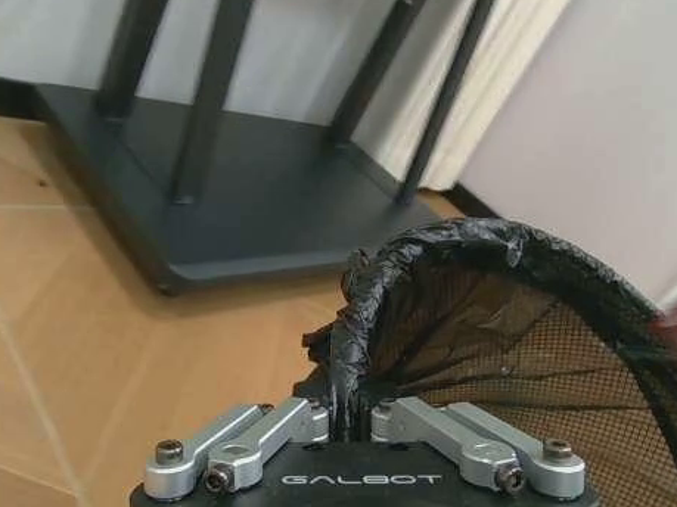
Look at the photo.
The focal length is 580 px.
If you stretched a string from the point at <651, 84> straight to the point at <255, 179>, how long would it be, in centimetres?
Close to 91.7 cm.

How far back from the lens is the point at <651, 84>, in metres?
I'd estimate 1.274 m.

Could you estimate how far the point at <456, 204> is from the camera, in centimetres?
Roughly 157.2 cm.

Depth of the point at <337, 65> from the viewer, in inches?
The point at <337, 65> sits about 49.2 in away.

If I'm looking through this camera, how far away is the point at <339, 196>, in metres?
The depth is 1.017 m.

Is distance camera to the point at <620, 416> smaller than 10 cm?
No.

